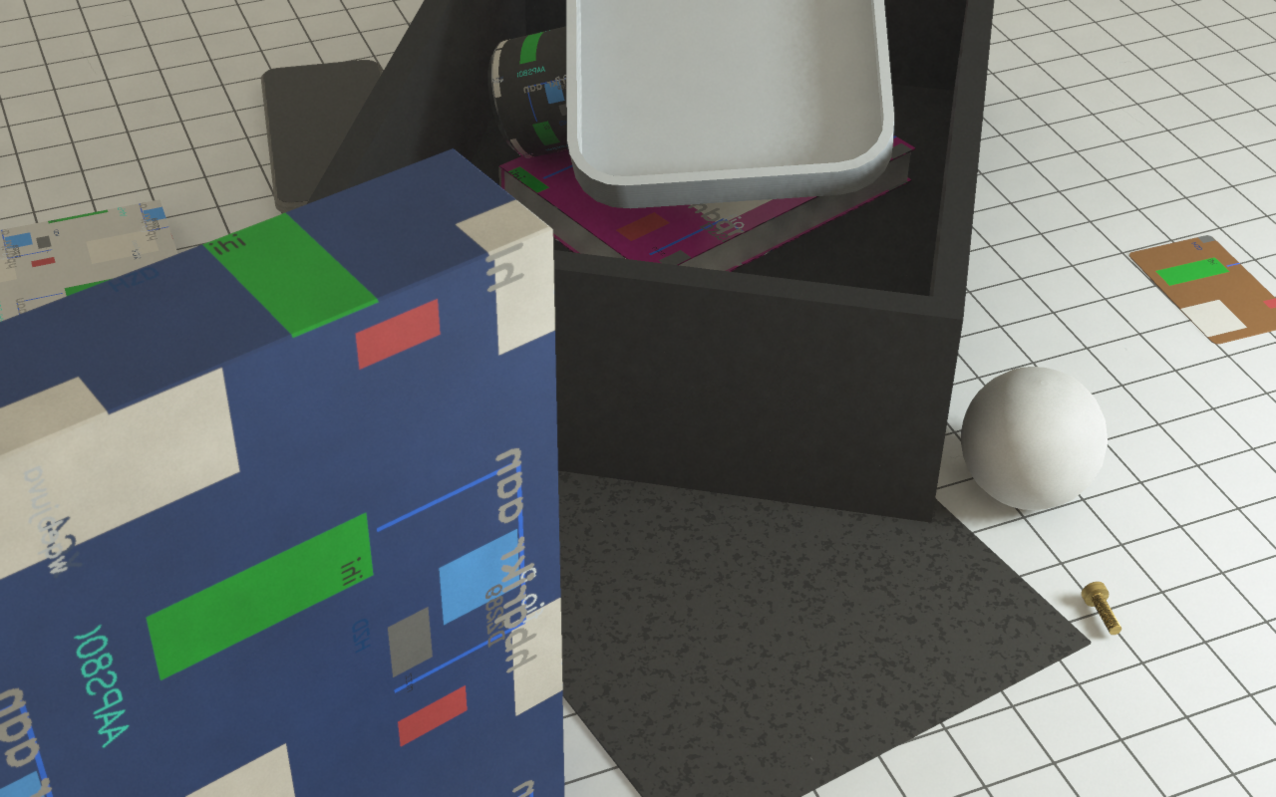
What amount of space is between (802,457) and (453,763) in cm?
25.8

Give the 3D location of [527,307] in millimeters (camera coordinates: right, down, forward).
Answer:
(-34, -28, 573)

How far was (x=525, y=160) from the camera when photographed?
106.0 centimetres

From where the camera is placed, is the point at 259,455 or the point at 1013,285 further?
the point at 1013,285

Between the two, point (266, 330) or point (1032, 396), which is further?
point (1032, 396)

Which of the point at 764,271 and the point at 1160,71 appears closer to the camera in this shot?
the point at 764,271

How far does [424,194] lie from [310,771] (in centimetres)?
20.0

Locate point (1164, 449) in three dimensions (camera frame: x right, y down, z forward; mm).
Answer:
(258, 25, 920)

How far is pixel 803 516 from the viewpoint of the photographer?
879 mm

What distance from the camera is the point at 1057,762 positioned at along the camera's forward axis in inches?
30.40

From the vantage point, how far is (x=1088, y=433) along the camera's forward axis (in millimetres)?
848

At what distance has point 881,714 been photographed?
2.587 ft

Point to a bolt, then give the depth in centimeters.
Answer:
[1099,601], 83.1 centimeters

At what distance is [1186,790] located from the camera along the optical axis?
0.762 metres

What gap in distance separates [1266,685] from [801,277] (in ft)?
1.103

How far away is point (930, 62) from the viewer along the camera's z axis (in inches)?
45.55

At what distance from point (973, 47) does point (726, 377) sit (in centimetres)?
25.5

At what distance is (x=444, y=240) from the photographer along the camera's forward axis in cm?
55.5
